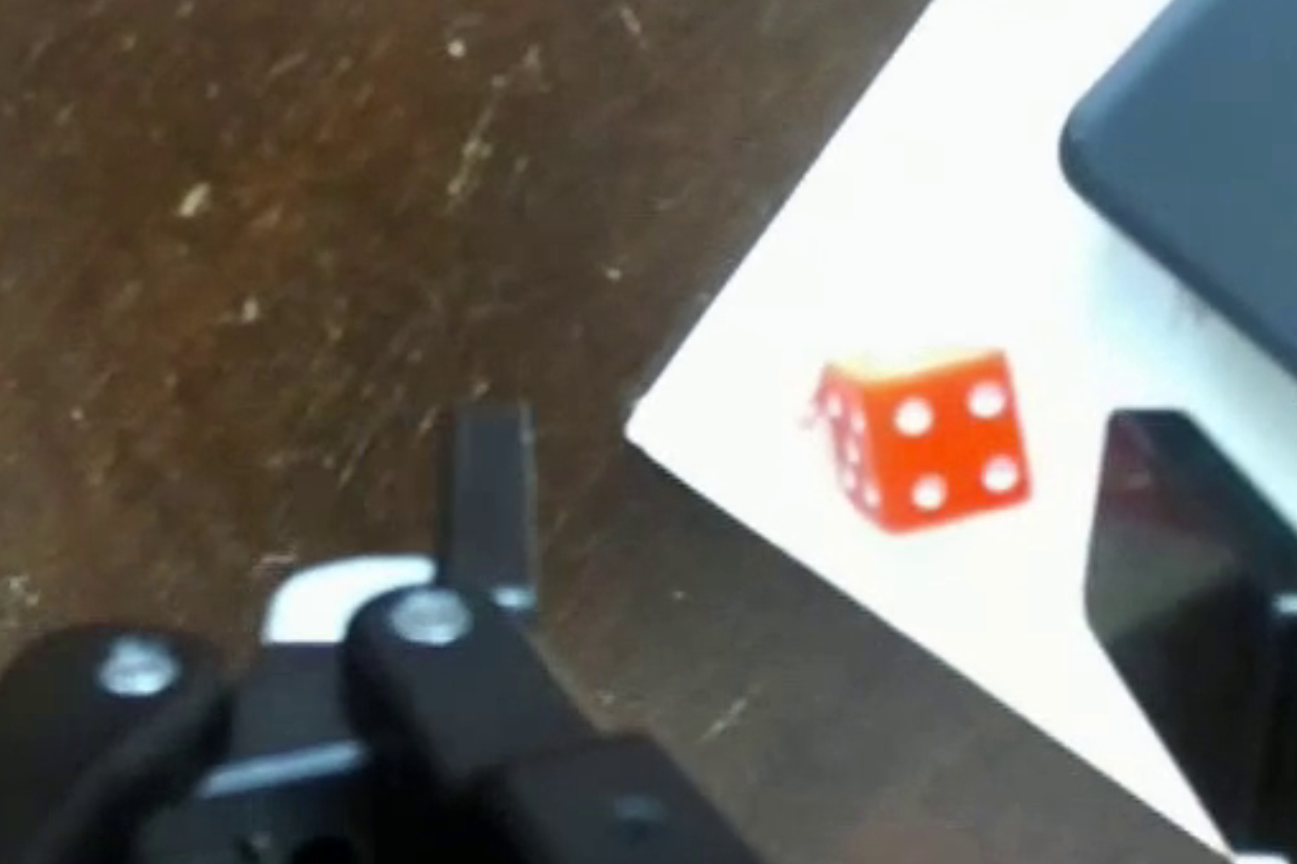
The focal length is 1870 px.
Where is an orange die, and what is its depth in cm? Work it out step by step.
Position in the image: (926, 416)
Edges: (910, 360), (938, 523)
Size in pixels = √((938 - 910)² + (523 - 360)²) = 165 px
Physical size ≈ 1.6 cm
Depth = focal length × physical size / size in pixels = 1870 × 1.6 / 165 = 18.1 cm
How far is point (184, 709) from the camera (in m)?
0.11
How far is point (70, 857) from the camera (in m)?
0.10
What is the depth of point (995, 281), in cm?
19.0
